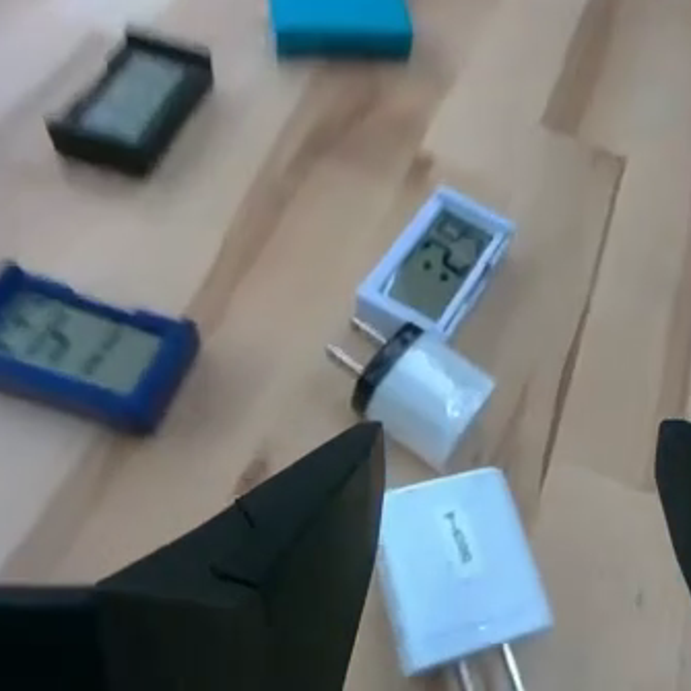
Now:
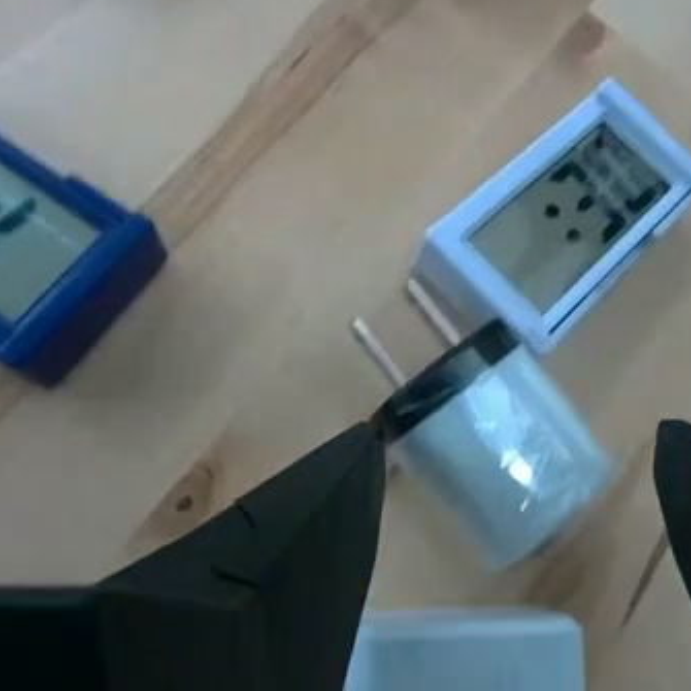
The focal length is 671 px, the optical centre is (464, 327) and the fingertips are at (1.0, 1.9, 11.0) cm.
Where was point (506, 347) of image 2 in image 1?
[417, 333]
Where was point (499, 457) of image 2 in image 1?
[431, 392]
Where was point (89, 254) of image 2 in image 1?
[159, 350]
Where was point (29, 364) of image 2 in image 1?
[139, 418]
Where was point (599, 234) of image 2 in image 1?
[459, 272]
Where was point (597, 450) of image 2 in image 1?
[489, 377]
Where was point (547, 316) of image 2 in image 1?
[440, 321]
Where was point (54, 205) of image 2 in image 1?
[130, 328]
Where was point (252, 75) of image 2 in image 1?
[222, 232]
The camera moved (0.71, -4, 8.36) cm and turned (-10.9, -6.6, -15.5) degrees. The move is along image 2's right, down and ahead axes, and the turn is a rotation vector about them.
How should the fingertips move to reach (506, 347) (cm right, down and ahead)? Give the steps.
Match in image 1: (417, 333)
Lens distortion: small
With the camera's turn undone = (417, 333) rotated by (10.9, 6.6, 15.5) degrees = (511, 203)
Parallax in y = 203 - 347 = -144 px
Pixels from centre = 203 - 327 = -124 px
Depth = (focal length * move down - pixels from centre * move ahead) / parallax = (671 * (-4) - (-124) * 8.36) / (-144) = (-2684 - (-1036.64)) / (-144) = -1647.36 / (-144) = 11.4 cm
Right of the camera = (x - centre x) * depth / focal length = (506 - 464) * 11.4 / 671 = 0.7 cm
Down from the camera = (y - centre y) * depth / focal length = (347 - 327) * 11.4 / 671 = 0.3 cm
From the fingertips = (right, down, depth) - fingertips = (0.7, 0.3, 11.4) - (1.0, 1.9, 11.0) = (-0.3, -1.6, 0.4) cm
Between the fingers? maybe
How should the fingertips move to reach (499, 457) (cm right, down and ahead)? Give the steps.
Match in image 1: (431, 392)
Lens distortion: small
With the camera's turn undone = (431, 392) rotated by (10.9, 6.6, 15.5) degrees = (509, 265)
Parallax in y = 265 - 457 = -192 px
Pixels from centre = 265 - 327 = -62 px
Depth = (focal length * move down - pixels from centre * move ahead) / parallax = (671 * (-4) - (-62) * 8.36) / (-192) = (-2684 - (-518.32)) / (-192) = -2165.68 / (-192) = 11.3 cm
Right of the camera = (x - centre x) * depth / focal length = (499 - 464) * 11.3 / 671 = 0.6 cm
Down from the camera = (y - centre y) * depth / focal length = (457 - 327) * 11.3 / 671 = 2.2 cm
From the fingertips = (right, down, depth) - fingertips = (0.6, 2.2, 11.3) - (1.0, 1.9, 11.0) = (-0.4, 0.3, 0.3) cm
Between the fingers? yes
